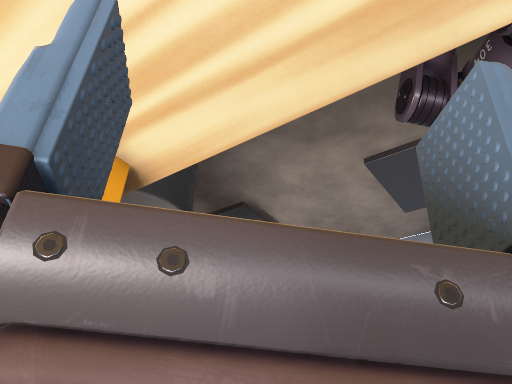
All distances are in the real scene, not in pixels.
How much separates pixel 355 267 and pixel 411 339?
0.01 meters

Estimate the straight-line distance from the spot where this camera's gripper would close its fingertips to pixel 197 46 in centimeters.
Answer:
20.3

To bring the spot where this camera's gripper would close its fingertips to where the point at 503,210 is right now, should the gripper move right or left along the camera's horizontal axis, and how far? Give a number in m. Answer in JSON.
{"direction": "right", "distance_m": 0.046}

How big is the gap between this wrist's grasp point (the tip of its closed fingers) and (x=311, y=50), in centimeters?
19.4

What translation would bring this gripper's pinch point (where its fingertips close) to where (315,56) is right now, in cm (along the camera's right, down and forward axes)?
(3.3, -6.6, 18.3)

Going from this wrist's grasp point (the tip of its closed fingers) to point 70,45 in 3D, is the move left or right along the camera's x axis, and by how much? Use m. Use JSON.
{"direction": "left", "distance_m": 0.051}

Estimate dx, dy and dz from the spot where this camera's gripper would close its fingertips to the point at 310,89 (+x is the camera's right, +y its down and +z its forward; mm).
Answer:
(33, -48, 210)

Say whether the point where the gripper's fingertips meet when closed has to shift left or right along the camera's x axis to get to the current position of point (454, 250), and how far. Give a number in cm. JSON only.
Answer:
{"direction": "right", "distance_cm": 2.3}

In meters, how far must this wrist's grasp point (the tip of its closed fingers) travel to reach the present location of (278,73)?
0.21

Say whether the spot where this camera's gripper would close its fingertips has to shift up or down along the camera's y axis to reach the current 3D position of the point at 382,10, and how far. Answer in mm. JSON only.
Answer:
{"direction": "up", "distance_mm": 85}

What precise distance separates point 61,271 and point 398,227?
2.34m

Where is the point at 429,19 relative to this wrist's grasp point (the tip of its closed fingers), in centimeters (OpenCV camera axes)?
(10.3, -8.0, 15.3)

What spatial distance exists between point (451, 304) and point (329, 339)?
0.02 metres

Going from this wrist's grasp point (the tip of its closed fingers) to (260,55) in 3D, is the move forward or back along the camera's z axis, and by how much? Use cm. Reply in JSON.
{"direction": "forward", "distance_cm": 18.6}

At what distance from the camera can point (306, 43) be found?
0.989ft

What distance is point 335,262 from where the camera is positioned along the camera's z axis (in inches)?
2.66

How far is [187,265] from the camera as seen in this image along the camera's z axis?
0.209 ft

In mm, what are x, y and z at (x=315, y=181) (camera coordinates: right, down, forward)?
(271, -48, 1960)

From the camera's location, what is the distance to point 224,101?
1.159 feet

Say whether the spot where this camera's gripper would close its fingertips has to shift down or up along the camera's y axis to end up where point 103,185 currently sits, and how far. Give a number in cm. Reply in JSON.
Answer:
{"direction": "down", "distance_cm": 3.0}
